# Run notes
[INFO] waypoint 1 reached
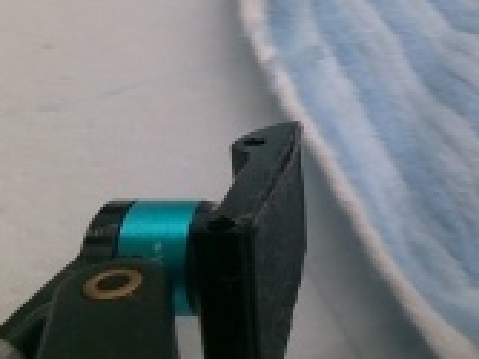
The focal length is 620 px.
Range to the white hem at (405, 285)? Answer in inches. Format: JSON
{"estimate_in": 4}

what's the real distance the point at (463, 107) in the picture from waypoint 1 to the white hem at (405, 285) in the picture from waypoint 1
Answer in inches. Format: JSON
{"estimate_in": 2}

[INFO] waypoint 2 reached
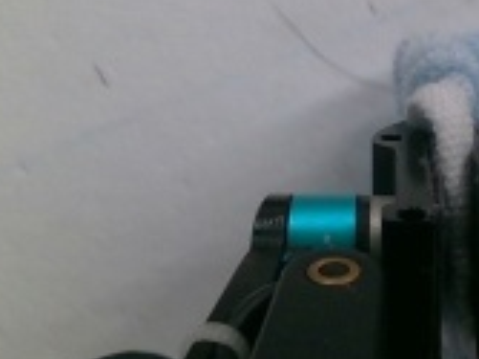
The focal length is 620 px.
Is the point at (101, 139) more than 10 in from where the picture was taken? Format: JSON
{"estimate": false}

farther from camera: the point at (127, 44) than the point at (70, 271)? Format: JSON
{"estimate": true}

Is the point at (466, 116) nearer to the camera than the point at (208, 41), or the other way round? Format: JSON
{"estimate": "point at (466, 116)"}

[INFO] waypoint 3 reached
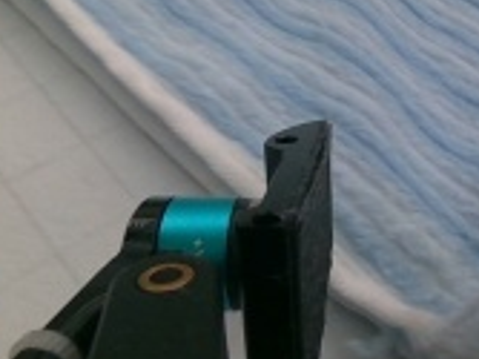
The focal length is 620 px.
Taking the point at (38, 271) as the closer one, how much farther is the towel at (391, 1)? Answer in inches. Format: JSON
{"estimate_in": 2}

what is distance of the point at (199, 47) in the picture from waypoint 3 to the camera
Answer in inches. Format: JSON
{"estimate_in": 7}

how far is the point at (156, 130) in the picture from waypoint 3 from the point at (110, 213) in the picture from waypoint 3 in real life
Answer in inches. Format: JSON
{"estimate_in": 1}

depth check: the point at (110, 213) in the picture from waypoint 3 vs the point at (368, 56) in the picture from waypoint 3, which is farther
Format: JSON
{"estimate": "point at (368, 56) in the picture from waypoint 3"}

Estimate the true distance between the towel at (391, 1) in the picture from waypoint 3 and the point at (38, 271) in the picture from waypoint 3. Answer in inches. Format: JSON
{"estimate_in": 5}

